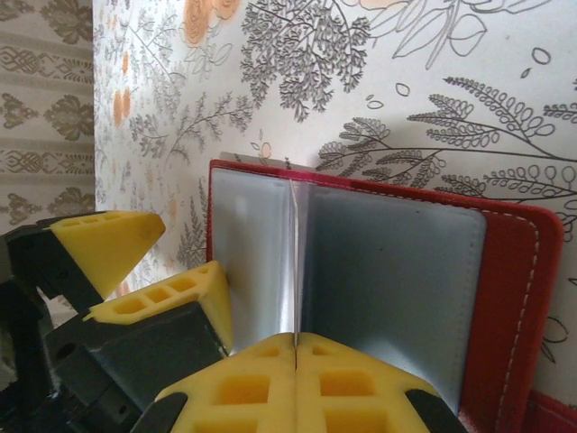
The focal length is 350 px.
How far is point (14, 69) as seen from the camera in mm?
487

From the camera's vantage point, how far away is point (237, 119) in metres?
0.177

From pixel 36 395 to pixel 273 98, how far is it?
146 mm

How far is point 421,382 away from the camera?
0.215 ft

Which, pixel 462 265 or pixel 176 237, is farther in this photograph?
pixel 176 237

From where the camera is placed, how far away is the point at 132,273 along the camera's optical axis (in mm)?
363

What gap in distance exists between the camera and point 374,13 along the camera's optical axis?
4.27 inches

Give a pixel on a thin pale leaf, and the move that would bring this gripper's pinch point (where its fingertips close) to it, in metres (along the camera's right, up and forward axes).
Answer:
(295,253), offset (0.000, 0.022, 0.031)

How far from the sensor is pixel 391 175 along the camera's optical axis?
4.20 inches

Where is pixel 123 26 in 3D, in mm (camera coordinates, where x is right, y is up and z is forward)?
(-167, 189, 347)

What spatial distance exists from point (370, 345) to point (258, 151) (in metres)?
0.099

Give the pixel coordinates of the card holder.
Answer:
(514,299)

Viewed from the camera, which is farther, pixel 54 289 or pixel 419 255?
pixel 54 289

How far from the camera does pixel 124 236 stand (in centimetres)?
22.4

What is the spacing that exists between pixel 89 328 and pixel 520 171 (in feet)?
0.441

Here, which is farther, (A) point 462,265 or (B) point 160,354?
(B) point 160,354

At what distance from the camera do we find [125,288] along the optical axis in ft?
1.277

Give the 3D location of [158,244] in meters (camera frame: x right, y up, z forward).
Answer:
(-0.109, -0.023, 0.289)

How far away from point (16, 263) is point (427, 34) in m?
0.214
